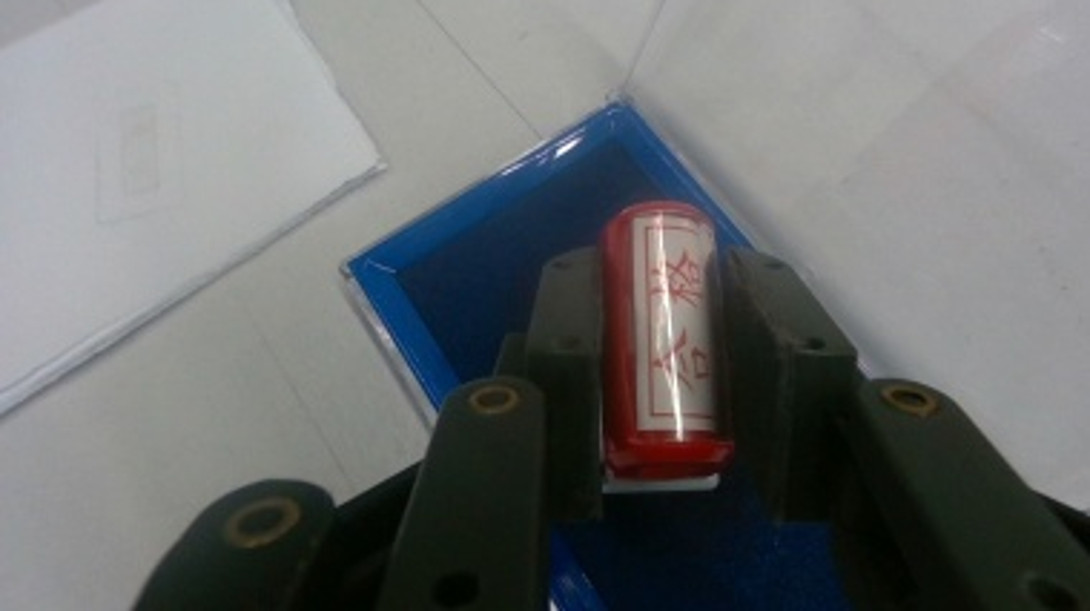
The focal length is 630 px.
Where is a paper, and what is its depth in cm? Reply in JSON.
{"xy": [185, 136], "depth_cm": 17.9}
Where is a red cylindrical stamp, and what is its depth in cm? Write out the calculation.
Location: (664, 417)
Endpoints: (657, 202), (669, 477)
Size in pixels = √((669 − 657)² + (477 − 202)²) = 275 px
Physical size ≈ 4.0 cm
Depth = focal length × physical size ÷ size in pixels = 630 × 4.0 ÷ 275 = 9.2 cm
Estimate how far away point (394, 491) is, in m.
0.068
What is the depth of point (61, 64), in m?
0.188
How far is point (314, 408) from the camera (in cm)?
15.2
